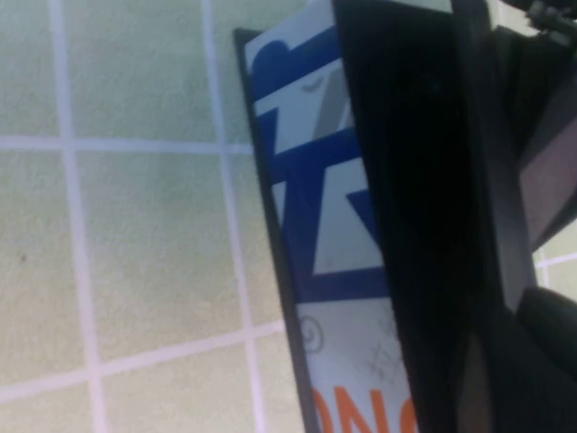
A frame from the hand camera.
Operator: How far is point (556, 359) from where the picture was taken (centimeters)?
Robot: Roughly 8.8 cm from the viewpoint.
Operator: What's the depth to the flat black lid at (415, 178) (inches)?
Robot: Its depth is about 5.3 in.
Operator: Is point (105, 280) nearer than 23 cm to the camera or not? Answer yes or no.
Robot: Yes
